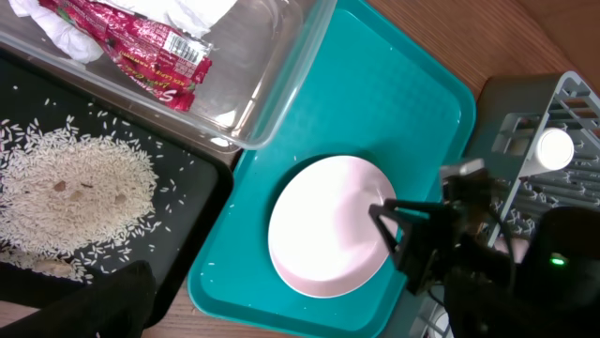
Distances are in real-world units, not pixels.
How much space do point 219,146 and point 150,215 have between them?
103mm

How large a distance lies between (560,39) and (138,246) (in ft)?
2.384

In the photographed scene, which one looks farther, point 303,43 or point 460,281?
point 303,43

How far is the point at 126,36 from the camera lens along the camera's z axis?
25.7 cm

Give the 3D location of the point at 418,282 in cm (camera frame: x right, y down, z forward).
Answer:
(11.4, 10.9, 29.5)

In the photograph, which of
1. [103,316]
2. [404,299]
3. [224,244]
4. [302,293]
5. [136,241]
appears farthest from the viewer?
[404,299]

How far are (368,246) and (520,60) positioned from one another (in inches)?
16.13

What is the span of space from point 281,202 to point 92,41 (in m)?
0.242

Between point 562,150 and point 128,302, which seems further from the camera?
point 562,150

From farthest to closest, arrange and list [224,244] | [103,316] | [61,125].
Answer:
[224,244] > [61,125] > [103,316]

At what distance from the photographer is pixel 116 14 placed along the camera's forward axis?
9.84 inches

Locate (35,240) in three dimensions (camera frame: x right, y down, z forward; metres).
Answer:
(-0.253, 0.067, 0.285)

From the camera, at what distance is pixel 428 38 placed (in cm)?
43.1

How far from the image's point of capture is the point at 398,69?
41.2 centimetres

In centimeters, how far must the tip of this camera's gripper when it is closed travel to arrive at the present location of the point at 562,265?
21.7

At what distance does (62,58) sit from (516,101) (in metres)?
0.544

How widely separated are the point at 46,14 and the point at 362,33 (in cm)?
32.1

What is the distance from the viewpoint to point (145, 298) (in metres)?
0.090

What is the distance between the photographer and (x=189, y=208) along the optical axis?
13.23 inches

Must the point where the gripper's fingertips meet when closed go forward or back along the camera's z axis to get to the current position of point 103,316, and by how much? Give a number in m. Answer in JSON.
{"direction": "back", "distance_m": 0.024}

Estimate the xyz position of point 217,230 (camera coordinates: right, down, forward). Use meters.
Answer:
(-0.097, 0.070, 0.351)

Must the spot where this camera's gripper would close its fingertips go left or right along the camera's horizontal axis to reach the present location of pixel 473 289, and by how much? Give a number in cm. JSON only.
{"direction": "right", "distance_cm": 4.7}

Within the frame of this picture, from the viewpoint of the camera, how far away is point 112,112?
294 mm

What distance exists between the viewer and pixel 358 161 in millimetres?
394

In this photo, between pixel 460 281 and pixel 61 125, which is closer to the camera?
pixel 460 281

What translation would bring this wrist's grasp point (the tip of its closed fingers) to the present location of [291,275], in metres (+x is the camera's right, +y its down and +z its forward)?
(-0.013, 0.101, 0.294)

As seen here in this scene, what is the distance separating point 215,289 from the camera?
14.17 inches
